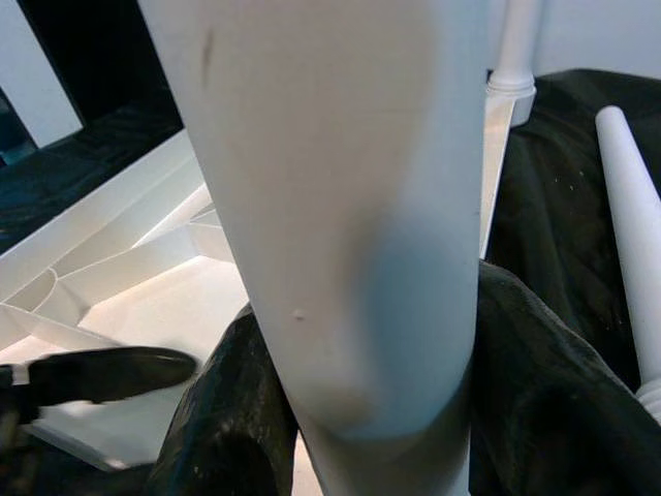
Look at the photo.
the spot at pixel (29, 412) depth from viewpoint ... 17 centimetres
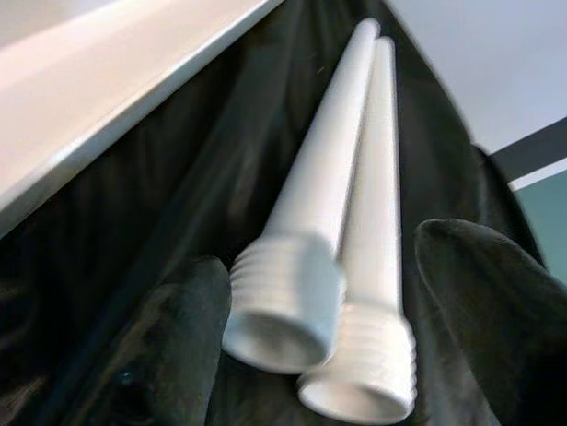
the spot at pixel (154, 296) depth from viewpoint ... 7 centimetres
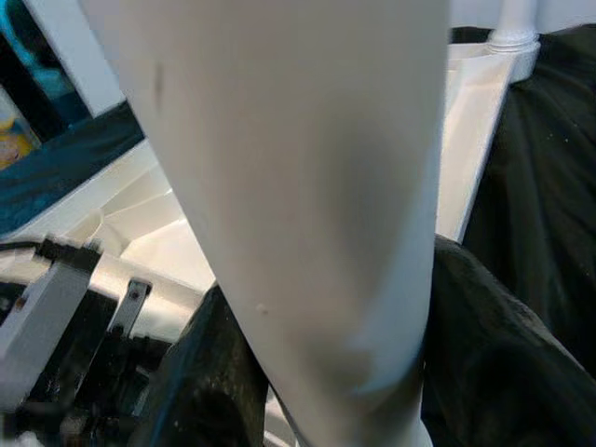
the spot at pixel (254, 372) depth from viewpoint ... 6 centimetres
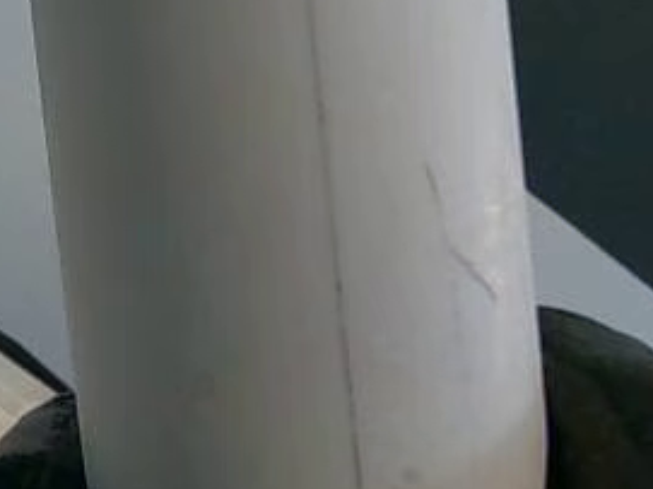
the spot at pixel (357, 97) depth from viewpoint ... 6 centimetres
